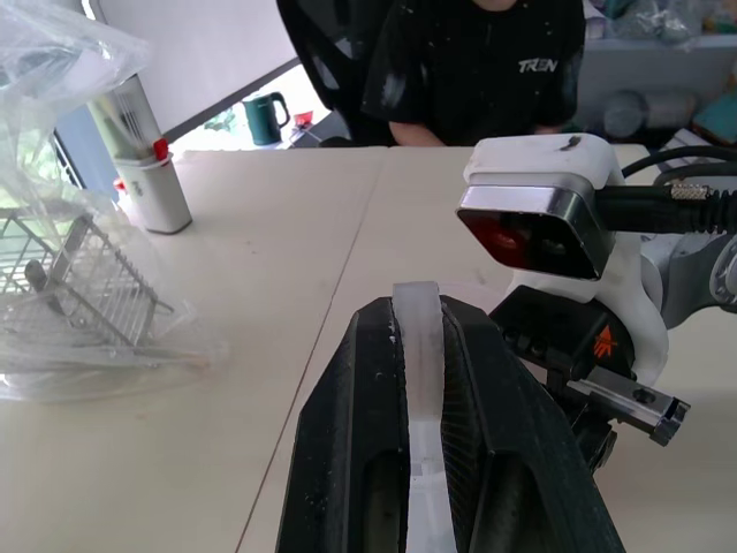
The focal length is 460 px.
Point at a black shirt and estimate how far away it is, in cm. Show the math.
Location: (475, 74)
Opposite edges: (370, 72), (577, 72)
Size in the image = 577 − 370 = 207 px
True size ≈ 41.5 cm
Depth = focal length × true size ÷ size in the image = 460 × 41.5 ÷ 207 = 92.2 cm
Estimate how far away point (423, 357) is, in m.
0.09
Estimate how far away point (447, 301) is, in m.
0.10
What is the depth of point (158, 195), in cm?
55.2
